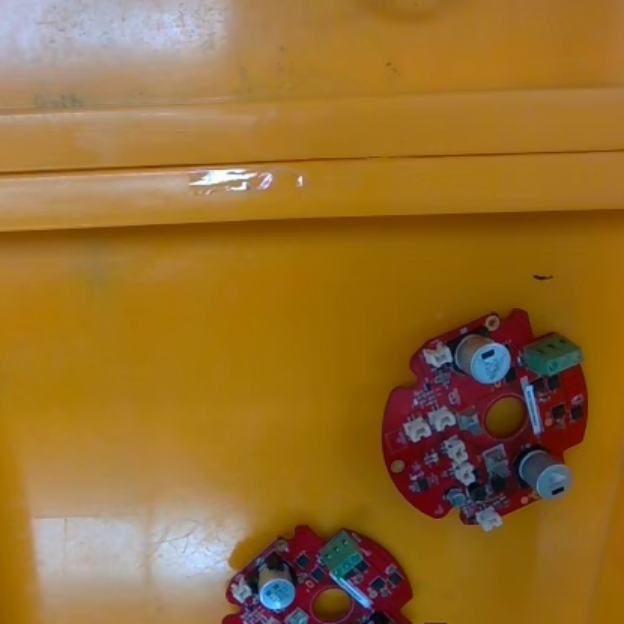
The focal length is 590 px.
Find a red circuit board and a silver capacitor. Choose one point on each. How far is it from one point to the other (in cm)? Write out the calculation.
Red circuit board: pixel (557, 415), depth ≈ 25.0 cm
Silver capacitor: pixel (542, 472), depth ≈ 24.0 cm
Difference across the image ≈ 2.5 cm
Depth difference = 25.0 - 24.0 = 1.0 cm
Straight-line distance = √(difference across the image² + depth difference²) = √(2.5² + 1.0²) = 2.7 cm
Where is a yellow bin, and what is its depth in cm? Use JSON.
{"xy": [173, 248], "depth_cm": 23.1}
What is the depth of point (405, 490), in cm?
25.1
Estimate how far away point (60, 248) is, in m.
0.23
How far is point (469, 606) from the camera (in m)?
0.29
